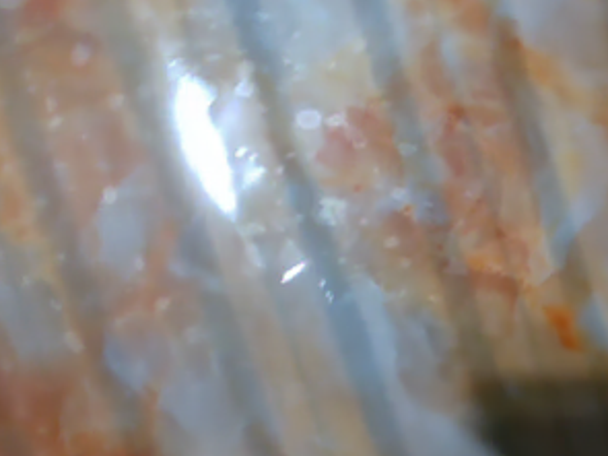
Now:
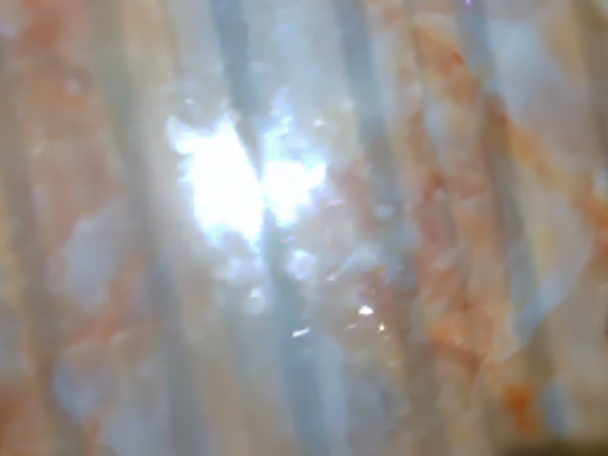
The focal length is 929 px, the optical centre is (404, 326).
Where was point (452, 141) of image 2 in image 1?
[468, 70]
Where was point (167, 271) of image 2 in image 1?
[202, 233]
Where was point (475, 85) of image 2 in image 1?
[486, 11]
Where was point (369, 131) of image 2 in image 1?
[384, 68]
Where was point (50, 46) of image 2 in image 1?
[53, 16]
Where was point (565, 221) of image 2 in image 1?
[589, 138]
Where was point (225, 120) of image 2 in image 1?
[239, 73]
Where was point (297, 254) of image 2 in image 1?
[327, 201]
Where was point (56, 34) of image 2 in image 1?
[57, 2]
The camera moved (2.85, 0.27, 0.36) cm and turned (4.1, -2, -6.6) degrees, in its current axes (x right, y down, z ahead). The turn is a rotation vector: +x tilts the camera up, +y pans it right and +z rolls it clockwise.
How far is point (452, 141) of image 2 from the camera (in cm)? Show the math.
In image 1: (468, 70)
Lens distortion: small
Without the rotation = (468, 70) rotated by (-4.1, 2, 6.6) degrees = (524, 150)
Parallax in x = 524 - 452 = 72 px
Pixels from centre = 524 - 404 = 120 px
Depth = (focal length * move right - pixels from centre * move ahead) / parallax = (929 * 2.85 - 120 * 0.36) / 72 = (2647.65 - 43.2) / 72 = 2604.45 / 72 = 36.2 cm
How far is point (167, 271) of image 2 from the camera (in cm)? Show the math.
In image 1: (202, 233)
Lens distortion: small
Without the rotation = (202, 233) rotated by (-4.1, 2, 6.6) degrees = (245, 280)
Parallax in x = 245 - 167 = 78 px
Pixels from centre = 245 - 404 = -159 px
Depth = (focal length * move right - pixels from centre * move ahead) / parallax = (929 * 2.85 - (-159) * 0.36) / 78 = (2647.65 - (-57.24)) / 78 = 2704.89 / 78 = 34.7 cm
